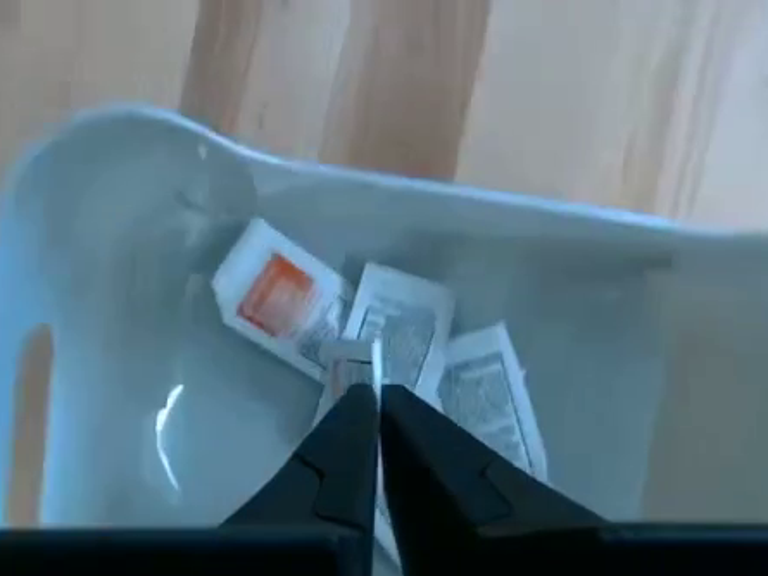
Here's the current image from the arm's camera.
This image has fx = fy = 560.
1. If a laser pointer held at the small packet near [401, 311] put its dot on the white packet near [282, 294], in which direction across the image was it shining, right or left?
Left.
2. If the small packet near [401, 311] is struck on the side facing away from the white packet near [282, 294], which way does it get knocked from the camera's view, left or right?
Left.
